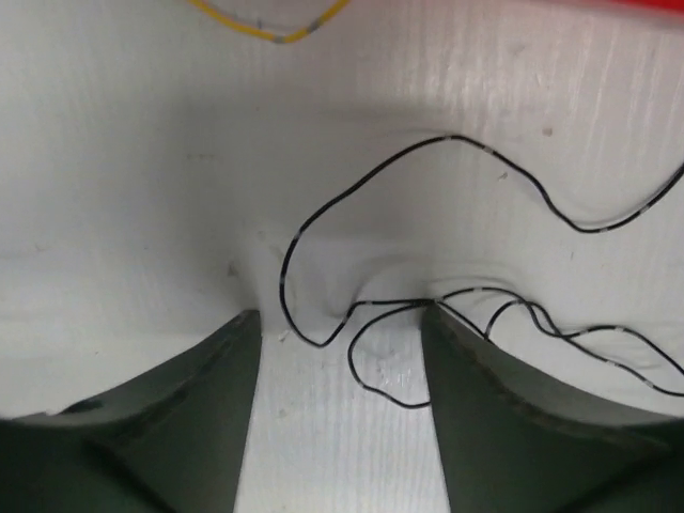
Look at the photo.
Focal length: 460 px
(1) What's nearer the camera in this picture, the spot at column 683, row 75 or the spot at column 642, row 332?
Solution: the spot at column 683, row 75
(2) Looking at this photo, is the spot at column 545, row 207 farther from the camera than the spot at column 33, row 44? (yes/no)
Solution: yes
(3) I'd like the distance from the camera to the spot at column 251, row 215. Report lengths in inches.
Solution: 5.3 inches
